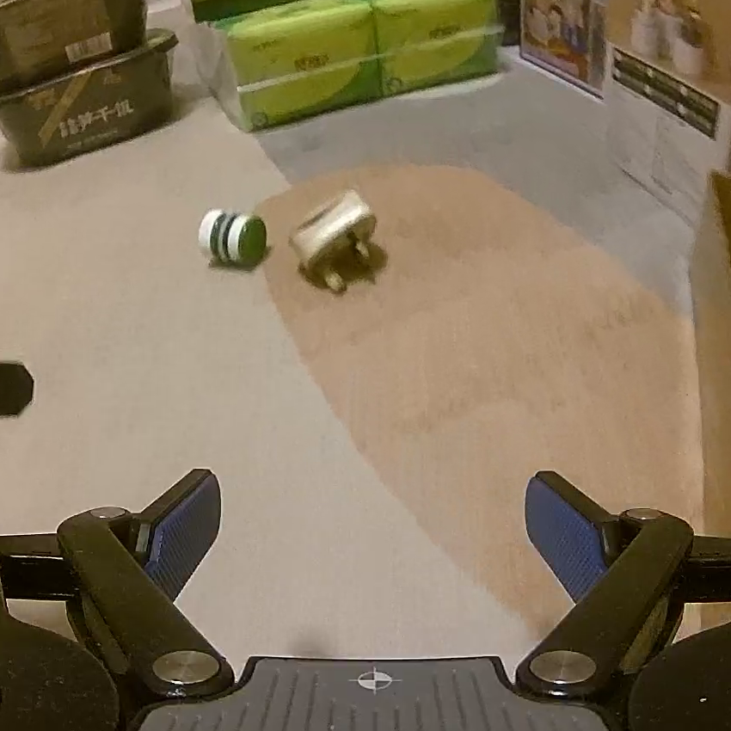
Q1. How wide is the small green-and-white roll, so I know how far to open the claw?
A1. about 43 mm

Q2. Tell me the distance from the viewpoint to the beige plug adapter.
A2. about 354 mm

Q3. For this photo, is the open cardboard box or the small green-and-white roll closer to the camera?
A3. the open cardboard box

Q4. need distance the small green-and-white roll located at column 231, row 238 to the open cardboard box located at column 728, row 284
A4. about 270 mm

